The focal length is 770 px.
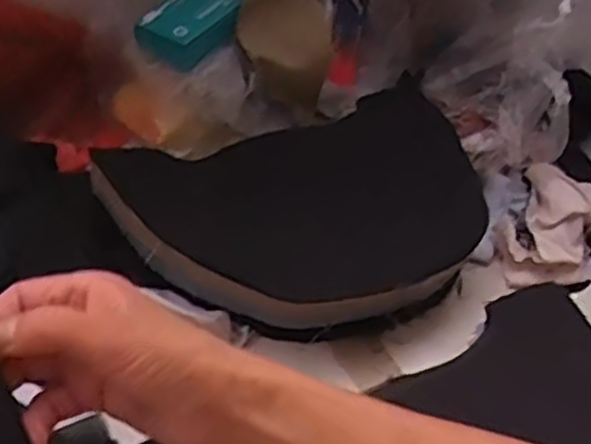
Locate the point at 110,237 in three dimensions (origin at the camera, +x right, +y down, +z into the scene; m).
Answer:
(-0.140, 0.012, 0.588)

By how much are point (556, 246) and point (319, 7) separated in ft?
0.967

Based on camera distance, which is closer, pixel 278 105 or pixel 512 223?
pixel 512 223

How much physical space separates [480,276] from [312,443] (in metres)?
0.319

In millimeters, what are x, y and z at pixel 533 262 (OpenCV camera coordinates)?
(190, 32, 615)

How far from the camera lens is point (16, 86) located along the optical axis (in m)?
0.688

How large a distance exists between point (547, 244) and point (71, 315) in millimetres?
420

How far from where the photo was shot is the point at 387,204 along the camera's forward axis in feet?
1.990

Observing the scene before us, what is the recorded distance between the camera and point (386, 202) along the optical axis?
607 mm

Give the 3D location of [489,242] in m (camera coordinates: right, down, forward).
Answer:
(0.159, 0.017, 0.628)

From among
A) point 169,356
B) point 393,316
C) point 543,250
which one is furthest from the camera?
point 543,250

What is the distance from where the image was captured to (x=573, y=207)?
65.8 cm

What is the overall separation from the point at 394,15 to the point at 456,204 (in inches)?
9.28

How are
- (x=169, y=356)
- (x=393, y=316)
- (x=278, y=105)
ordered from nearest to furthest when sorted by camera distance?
(x=169, y=356), (x=393, y=316), (x=278, y=105)

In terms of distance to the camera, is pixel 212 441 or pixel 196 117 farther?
pixel 196 117

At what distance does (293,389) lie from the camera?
33.7cm

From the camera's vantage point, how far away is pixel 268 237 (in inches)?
23.68

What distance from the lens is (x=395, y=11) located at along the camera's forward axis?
743 mm

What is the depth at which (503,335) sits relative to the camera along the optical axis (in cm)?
50.5

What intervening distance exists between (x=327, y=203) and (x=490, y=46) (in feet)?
0.710

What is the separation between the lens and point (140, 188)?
59.2 centimetres

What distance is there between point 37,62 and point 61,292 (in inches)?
16.14

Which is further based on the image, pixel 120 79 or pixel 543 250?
pixel 120 79
